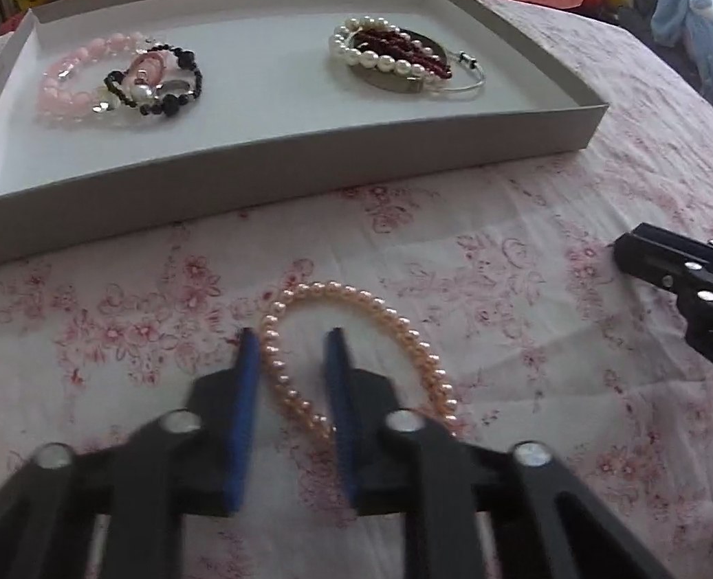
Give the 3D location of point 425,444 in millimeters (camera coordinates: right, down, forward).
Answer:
(14, 30, 79)

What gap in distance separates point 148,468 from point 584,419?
141mm

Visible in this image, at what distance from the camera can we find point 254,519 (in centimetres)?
10.2

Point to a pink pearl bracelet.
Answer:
(357, 335)

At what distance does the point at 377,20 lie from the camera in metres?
0.227

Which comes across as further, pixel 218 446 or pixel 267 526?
pixel 267 526

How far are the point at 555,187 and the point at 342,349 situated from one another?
0.153 m

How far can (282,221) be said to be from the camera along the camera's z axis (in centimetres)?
15.7

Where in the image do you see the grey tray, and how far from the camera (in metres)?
[267,177], 0.144 metres

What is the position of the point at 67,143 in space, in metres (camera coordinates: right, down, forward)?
(-0.137, -0.067, 0.158)

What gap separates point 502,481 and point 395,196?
0.126m

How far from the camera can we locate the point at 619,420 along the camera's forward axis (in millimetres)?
136

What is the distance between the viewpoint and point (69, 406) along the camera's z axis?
0.105 meters

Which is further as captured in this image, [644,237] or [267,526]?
[644,237]

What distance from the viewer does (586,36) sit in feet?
1.238

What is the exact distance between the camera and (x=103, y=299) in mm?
126

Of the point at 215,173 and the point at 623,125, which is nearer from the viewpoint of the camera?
the point at 215,173

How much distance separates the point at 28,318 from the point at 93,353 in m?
0.031

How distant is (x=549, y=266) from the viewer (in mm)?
170
